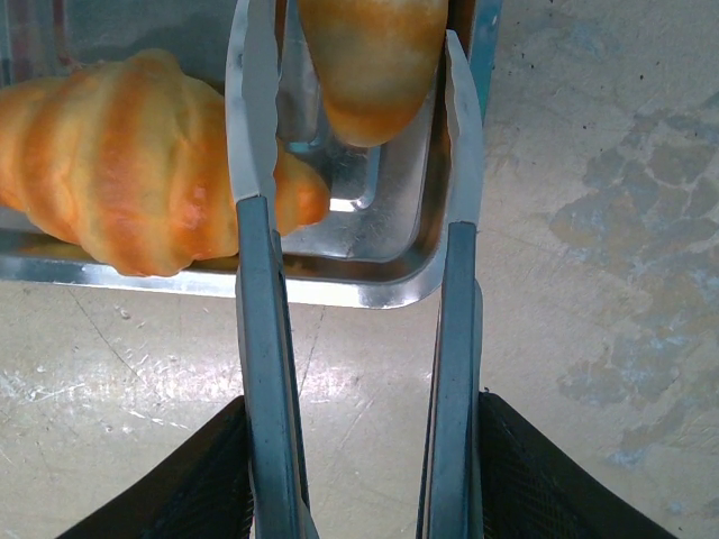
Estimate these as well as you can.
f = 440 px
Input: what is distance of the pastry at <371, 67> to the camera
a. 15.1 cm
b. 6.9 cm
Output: a.
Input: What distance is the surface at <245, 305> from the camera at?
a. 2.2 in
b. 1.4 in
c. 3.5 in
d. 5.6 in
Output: c.
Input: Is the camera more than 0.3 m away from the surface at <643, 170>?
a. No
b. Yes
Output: a.
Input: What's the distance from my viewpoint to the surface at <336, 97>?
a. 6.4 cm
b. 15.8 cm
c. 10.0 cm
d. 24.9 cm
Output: b.
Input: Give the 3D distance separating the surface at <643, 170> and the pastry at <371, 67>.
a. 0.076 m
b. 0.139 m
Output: b.
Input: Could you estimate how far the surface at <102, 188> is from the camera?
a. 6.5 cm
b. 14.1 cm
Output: b.
